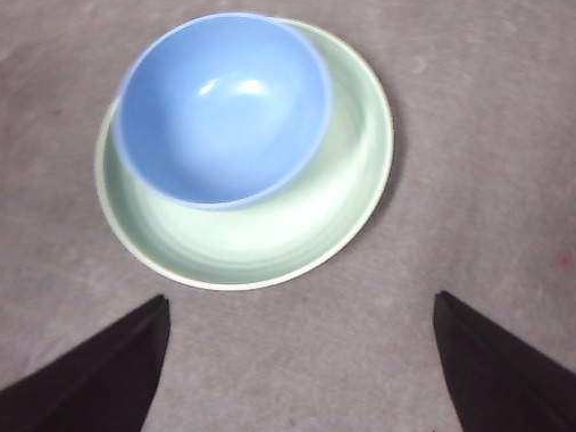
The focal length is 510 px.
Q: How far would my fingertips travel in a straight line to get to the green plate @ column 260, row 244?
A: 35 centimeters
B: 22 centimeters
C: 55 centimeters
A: B
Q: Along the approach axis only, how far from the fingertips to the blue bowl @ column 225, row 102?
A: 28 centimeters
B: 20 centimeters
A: A
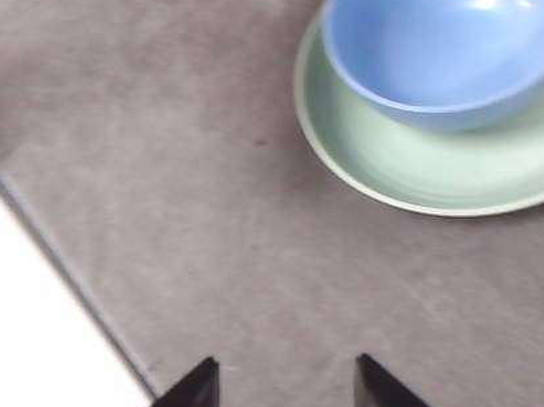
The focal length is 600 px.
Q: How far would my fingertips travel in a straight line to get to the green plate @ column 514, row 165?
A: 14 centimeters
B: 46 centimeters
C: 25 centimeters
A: C
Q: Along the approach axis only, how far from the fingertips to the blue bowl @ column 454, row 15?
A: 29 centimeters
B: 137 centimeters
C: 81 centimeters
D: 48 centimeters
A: A
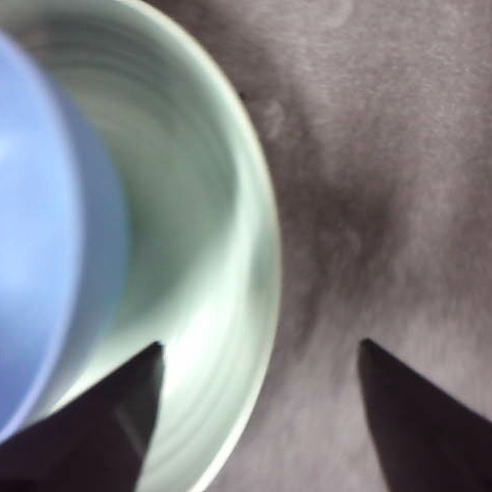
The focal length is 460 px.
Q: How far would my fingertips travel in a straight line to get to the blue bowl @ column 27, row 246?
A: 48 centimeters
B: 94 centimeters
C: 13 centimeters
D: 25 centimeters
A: C
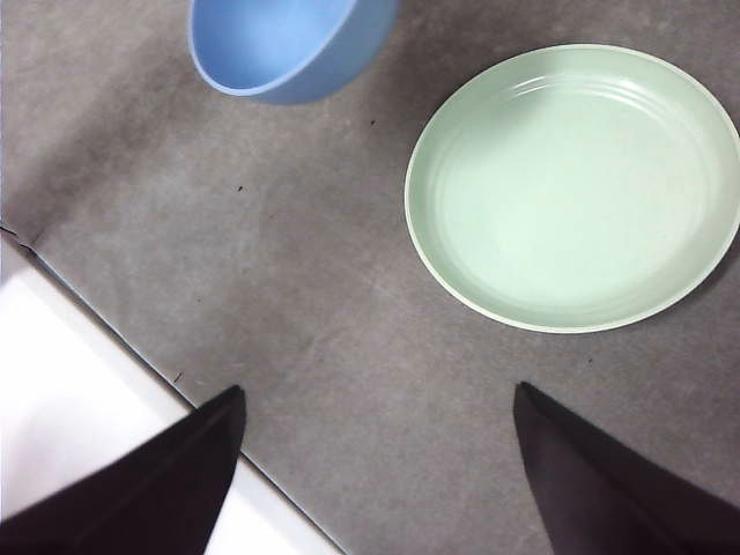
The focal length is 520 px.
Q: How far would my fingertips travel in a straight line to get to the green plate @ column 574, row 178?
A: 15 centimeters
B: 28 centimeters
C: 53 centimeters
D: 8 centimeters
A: B
